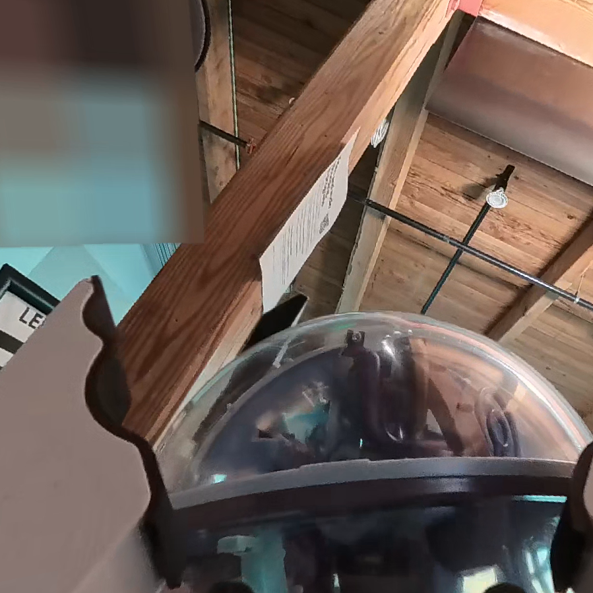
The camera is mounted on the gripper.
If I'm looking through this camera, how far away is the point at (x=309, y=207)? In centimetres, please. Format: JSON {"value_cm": 116.2}
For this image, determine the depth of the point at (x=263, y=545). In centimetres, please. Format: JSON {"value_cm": 12.4}
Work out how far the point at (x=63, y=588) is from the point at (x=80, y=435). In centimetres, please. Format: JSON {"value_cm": 2.5}
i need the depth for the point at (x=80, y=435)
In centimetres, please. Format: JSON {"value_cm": 8.4}
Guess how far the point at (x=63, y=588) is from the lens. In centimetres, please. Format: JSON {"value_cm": 6.4}
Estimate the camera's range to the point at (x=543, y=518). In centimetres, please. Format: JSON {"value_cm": 12.1}
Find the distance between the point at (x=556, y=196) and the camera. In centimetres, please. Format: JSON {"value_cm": 294.1}
